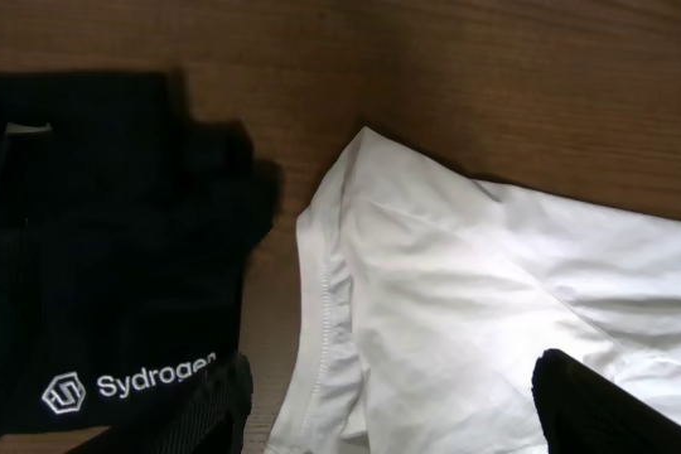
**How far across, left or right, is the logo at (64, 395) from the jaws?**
Probably 178 millimetres to the left.

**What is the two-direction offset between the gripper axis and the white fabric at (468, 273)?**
Go 54 millimetres to the right and 87 millimetres down.

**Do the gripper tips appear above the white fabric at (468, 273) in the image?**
No.

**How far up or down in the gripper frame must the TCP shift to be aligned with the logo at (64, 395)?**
Just 107 millimetres down.

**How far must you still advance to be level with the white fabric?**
About 179 millimetres.

